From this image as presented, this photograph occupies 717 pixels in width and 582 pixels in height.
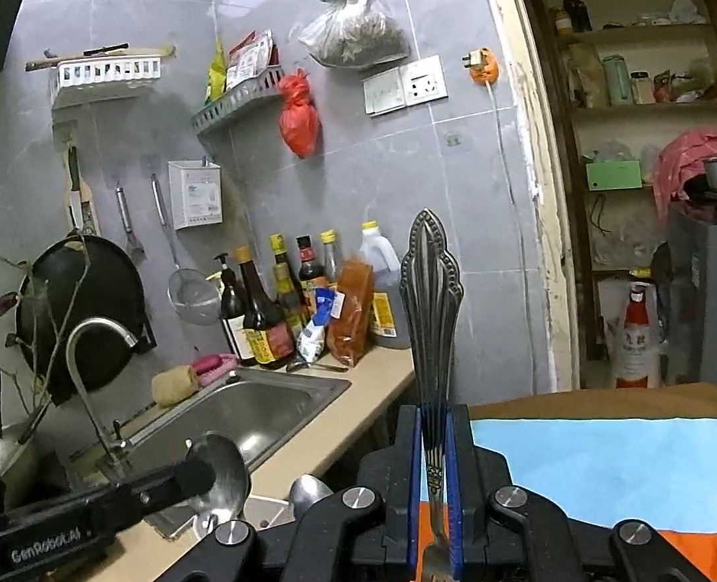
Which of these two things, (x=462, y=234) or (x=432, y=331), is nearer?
(x=432, y=331)

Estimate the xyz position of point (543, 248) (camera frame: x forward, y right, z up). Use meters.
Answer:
(0.678, 0.329, 0.079)

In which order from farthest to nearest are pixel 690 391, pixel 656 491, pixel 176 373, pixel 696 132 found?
pixel 696 132 → pixel 176 373 → pixel 690 391 → pixel 656 491

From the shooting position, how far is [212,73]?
0.856m

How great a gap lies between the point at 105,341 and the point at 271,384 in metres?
0.368

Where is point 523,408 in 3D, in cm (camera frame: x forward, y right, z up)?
(47.7, 20.9, -15.1)

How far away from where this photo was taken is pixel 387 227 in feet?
2.760

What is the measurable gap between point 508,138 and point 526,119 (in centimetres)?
4.8

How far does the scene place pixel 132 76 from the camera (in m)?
0.679

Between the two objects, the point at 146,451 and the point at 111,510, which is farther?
the point at 146,451

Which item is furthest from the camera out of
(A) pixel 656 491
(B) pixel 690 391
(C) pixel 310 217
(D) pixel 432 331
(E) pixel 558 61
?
(E) pixel 558 61

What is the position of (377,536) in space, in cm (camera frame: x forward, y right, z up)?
(6.9, 0.2, -4.7)

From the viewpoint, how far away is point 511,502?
0.226ft

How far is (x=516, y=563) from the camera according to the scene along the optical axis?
56mm

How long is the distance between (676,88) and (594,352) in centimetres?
137.4

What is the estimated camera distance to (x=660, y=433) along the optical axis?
0.332m

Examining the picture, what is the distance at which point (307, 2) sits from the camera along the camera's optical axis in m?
0.766

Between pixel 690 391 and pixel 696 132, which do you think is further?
pixel 696 132

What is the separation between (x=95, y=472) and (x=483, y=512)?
31.29 inches

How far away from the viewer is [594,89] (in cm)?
146.6

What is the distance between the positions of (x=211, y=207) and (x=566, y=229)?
0.774 metres

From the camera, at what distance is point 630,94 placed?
138.3cm

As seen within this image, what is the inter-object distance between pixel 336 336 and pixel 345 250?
21.4 cm
